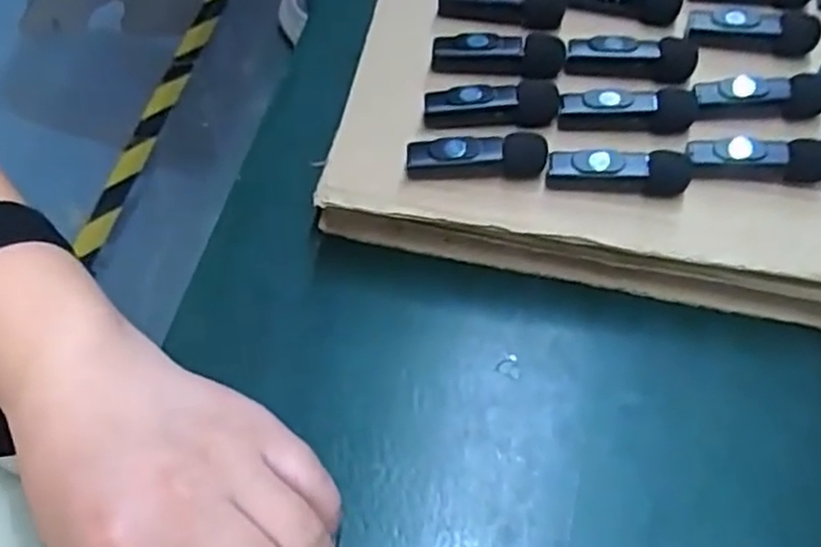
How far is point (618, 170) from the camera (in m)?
0.32
